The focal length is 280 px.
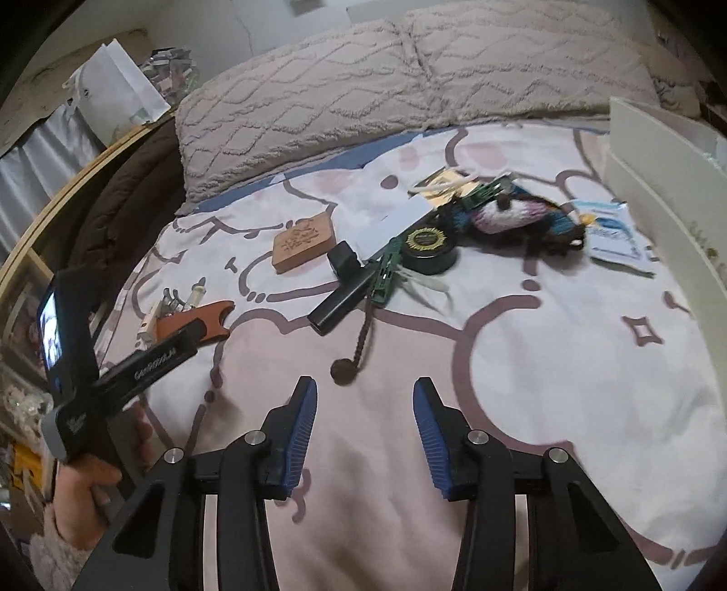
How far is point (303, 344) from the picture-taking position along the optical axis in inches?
8.73

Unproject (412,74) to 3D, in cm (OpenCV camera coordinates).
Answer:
(10.0, -52.0, 44.0)

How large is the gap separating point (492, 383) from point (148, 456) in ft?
0.808

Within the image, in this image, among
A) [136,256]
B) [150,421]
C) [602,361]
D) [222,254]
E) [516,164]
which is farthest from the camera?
[136,256]

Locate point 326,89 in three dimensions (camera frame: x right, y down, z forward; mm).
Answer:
(-85, -478, 454)

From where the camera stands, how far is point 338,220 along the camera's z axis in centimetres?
32.3

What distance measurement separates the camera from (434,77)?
0.444 m

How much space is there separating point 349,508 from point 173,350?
0.148m

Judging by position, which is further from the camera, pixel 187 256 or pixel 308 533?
pixel 187 256

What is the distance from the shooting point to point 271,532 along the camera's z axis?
13.0 centimetres

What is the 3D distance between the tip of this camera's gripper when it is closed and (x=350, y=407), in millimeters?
53

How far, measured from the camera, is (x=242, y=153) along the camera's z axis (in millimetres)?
521

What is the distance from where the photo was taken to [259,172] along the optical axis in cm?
55.0

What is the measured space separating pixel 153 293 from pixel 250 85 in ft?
1.735

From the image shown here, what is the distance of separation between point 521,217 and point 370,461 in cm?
19.0

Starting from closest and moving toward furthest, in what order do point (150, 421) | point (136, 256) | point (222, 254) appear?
1. point (150, 421)
2. point (222, 254)
3. point (136, 256)

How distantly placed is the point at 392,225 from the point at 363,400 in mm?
162

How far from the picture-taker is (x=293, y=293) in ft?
0.864

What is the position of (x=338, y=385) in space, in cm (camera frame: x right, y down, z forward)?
(-1.9, 4.9, 18.8)

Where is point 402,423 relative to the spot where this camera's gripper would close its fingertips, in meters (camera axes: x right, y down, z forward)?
(0.020, 0.028, 0.027)

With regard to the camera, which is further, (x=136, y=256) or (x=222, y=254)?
(x=136, y=256)

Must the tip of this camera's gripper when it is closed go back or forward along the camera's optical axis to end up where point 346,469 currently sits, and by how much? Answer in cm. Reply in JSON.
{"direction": "forward", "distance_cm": 1.9}

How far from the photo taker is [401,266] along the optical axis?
0.721 ft

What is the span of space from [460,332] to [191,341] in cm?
18.0

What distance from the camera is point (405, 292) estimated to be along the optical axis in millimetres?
215

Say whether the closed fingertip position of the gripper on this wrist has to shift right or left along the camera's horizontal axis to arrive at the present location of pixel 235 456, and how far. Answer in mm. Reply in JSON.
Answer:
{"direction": "left", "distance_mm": 39}

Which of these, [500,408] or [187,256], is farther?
[187,256]
